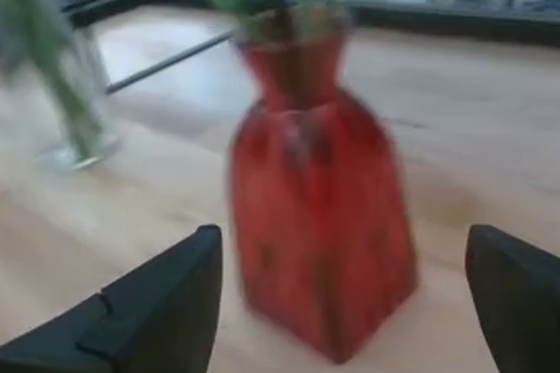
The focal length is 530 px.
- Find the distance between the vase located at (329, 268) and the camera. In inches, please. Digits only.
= 6.6
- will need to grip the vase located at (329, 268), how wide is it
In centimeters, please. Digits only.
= 5.8
